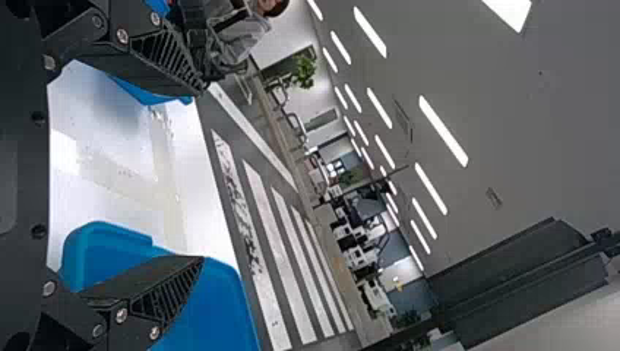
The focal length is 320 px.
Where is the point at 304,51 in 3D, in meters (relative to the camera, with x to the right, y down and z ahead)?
(-0.279, -3.371, 8.742)

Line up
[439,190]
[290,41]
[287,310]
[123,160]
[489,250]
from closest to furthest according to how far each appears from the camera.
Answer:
1. [123,160]
2. [489,250]
3. [287,310]
4. [439,190]
5. [290,41]

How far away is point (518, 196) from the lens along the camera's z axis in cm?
358.7

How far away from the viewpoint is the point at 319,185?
8.54 m

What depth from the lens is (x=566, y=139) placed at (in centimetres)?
250.8

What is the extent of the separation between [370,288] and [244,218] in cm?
704.3

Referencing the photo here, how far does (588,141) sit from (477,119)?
1.42 m

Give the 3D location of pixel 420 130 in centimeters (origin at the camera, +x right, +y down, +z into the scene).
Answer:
(186.4, -76.4, 561.1)

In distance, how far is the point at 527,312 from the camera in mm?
1426

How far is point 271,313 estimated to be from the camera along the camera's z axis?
2.67 metres

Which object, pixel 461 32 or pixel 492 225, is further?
pixel 492 225

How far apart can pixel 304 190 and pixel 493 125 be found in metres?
4.67

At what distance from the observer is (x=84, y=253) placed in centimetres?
21.3

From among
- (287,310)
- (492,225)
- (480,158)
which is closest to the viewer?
(287,310)

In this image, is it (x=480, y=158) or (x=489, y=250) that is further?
(x=480, y=158)

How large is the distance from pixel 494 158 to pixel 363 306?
15.793 ft

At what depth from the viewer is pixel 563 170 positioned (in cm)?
269.5

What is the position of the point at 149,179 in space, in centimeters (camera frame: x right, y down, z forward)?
(-24.5, 0.8, 46.9)

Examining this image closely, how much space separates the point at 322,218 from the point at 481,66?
200.66 inches

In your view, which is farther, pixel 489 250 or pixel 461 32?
pixel 461 32

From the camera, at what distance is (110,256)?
0.25 meters

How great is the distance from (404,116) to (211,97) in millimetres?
3627

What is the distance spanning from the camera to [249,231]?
10.075ft
